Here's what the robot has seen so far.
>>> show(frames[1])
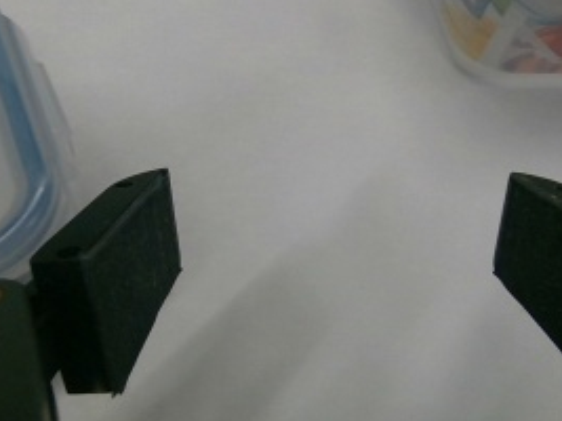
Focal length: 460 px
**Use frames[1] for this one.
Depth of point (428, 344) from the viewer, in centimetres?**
14

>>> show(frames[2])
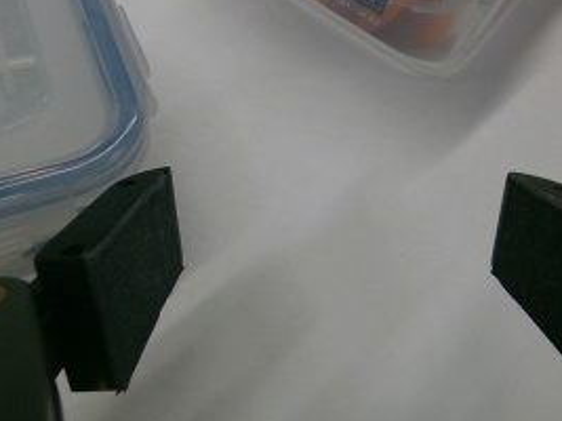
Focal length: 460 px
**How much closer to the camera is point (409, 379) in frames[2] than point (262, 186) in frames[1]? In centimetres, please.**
3

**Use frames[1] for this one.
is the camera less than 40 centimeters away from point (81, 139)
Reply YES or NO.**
YES

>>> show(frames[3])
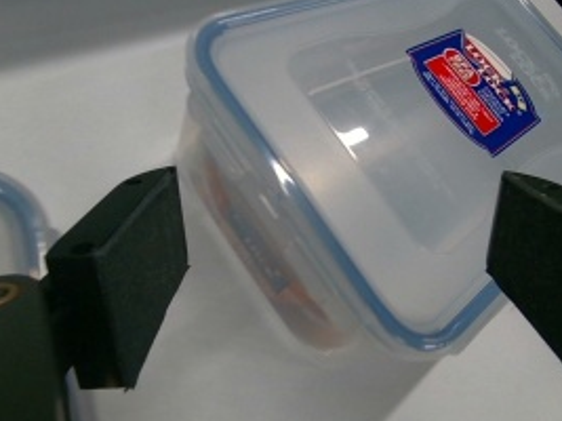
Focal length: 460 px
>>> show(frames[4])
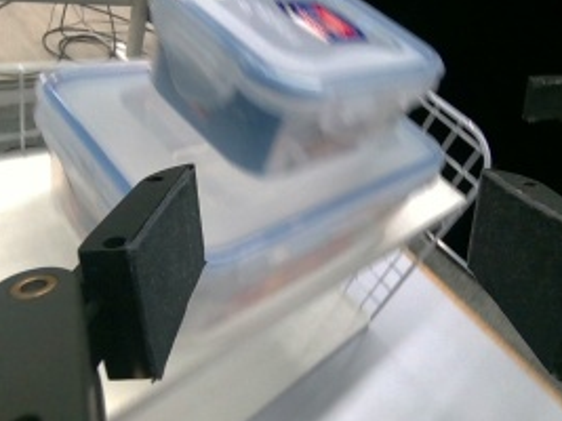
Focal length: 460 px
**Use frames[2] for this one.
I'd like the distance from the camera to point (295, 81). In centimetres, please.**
19

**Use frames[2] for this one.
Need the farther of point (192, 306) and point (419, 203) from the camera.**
point (419, 203)

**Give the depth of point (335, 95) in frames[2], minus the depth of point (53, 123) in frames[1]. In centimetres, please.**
7

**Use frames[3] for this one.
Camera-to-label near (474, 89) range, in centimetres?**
17

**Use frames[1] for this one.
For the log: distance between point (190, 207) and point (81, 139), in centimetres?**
5

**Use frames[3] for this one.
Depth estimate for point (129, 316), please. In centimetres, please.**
8

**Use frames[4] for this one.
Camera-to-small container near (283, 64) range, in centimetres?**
16

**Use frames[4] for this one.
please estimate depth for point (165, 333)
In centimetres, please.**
9

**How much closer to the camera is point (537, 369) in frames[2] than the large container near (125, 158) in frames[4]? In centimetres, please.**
4

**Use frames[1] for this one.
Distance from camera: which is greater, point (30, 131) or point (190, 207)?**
point (190, 207)

